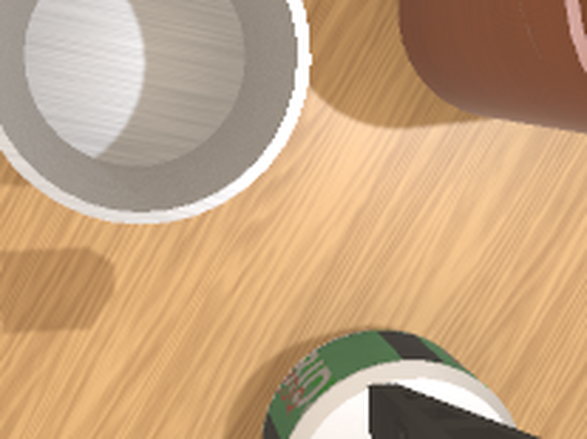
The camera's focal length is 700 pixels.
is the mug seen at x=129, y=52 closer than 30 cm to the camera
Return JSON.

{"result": true}

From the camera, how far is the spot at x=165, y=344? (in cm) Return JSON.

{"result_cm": 25.7}

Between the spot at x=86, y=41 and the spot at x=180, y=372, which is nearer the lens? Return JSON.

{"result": "spot at x=86, y=41"}

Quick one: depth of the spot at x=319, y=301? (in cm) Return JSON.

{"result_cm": 26.7}

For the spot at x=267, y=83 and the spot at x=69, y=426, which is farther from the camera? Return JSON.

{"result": "spot at x=69, y=426"}

